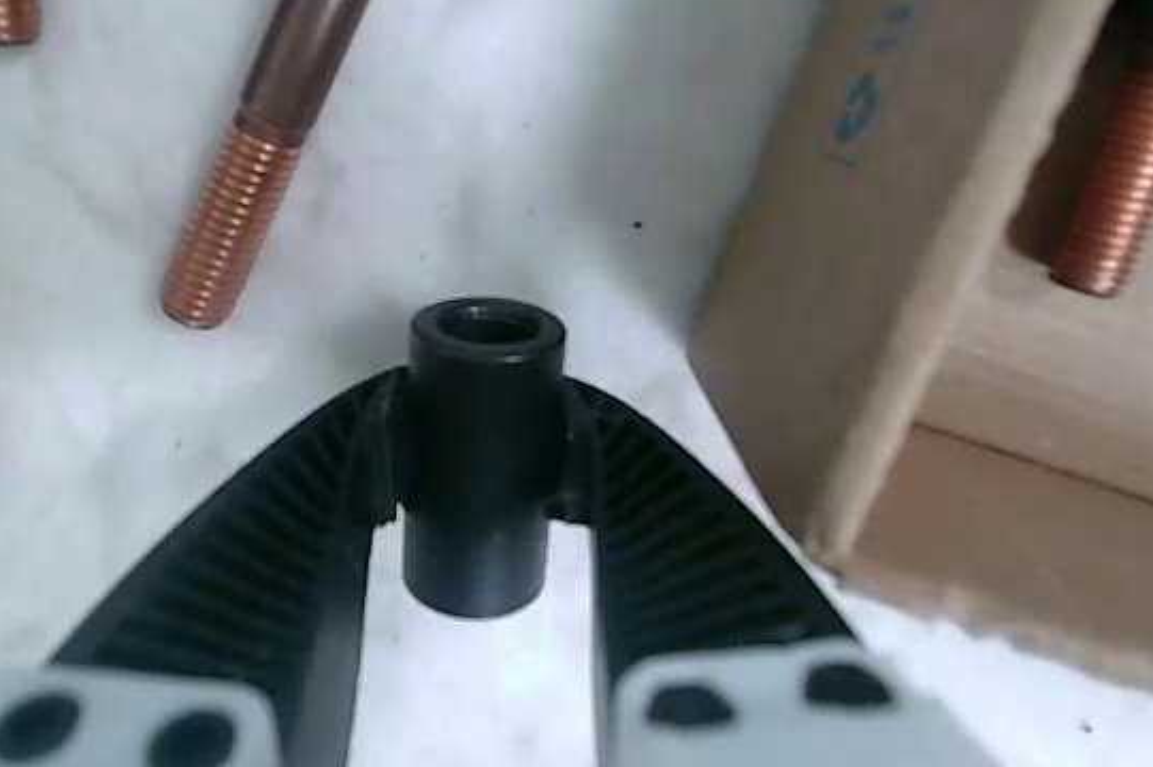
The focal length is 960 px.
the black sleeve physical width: 2.7 centimetres
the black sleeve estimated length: 4.1 centimetres
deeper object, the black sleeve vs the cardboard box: The black sleeve
